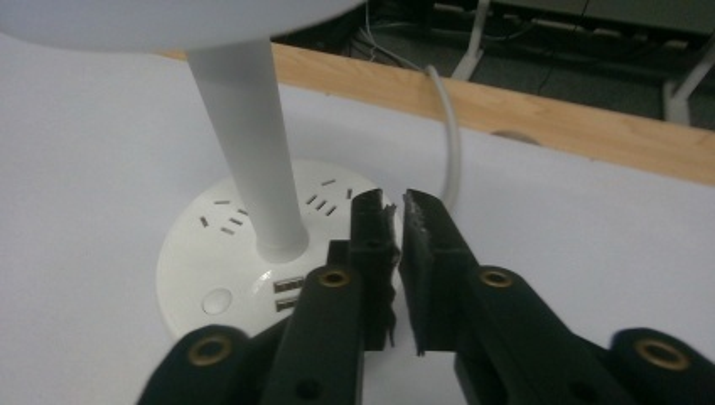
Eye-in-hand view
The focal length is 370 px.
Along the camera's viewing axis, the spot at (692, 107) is 1467 mm out.
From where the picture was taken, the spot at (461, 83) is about 358 mm away.
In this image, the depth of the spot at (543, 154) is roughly 259 mm.
